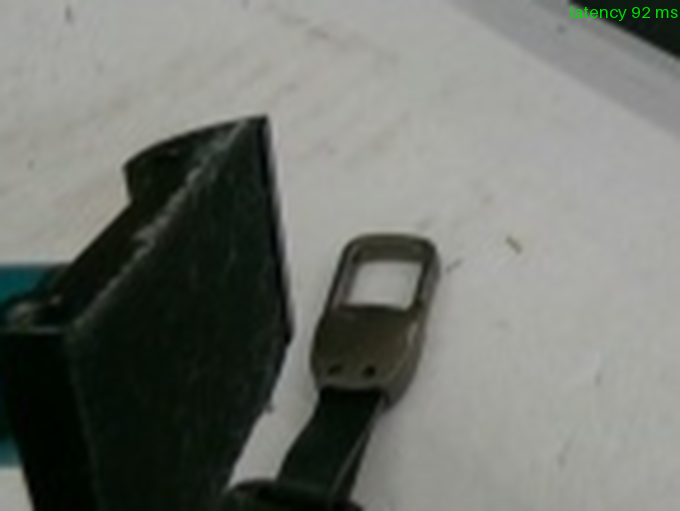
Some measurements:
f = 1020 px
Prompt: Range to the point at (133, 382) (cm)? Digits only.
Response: 8.4

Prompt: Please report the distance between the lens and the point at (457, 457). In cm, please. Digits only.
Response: 19.1

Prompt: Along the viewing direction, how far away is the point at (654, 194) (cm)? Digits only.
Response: 22.5

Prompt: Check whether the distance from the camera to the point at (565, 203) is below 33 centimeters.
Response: yes

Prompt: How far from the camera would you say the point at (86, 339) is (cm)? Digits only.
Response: 7.8

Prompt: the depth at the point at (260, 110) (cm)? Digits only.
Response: 26.8

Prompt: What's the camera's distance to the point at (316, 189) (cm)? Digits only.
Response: 24.5

